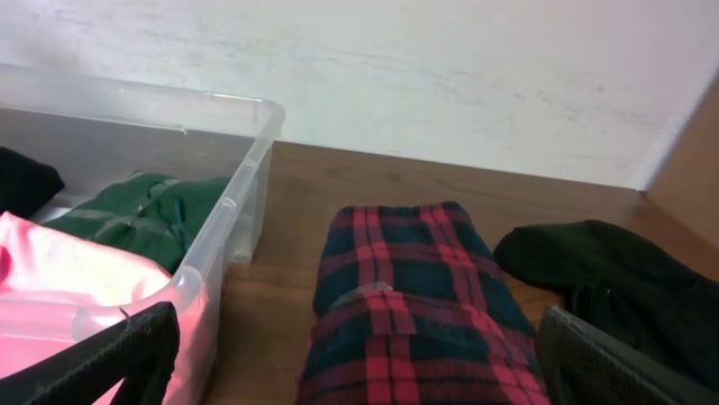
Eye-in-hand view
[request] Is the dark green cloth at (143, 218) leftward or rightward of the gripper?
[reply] The dark green cloth at (143, 218)? left.
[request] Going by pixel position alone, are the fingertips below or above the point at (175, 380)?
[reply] In the photo, the fingertips are above the point at (175, 380).
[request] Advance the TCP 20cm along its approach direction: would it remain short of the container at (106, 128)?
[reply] Yep.
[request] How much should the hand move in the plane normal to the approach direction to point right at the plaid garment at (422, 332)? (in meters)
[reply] In the gripper's own frame, pointing the fingers straight at the plaid garment at (422, 332) calls for a shift of 0.042m right and 0.100m down.
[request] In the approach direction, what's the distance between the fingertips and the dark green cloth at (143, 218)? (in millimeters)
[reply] 179mm along the approach axis.
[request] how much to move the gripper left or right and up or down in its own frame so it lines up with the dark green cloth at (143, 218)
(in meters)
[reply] To line the gripper up with the dark green cloth at (143, 218) in its own frame, it should move 0.168m left and 0.059m down.
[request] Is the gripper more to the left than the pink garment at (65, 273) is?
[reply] Nope.
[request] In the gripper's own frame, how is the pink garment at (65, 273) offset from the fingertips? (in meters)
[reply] In the gripper's frame, the offset from the fingertips to the pink garment at (65, 273) is 0.163m left, 0.049m down and 0.093m forward.
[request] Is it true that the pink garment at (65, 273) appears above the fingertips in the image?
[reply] Yep.
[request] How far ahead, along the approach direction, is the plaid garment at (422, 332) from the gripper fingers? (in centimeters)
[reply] I'd say 10.4cm.
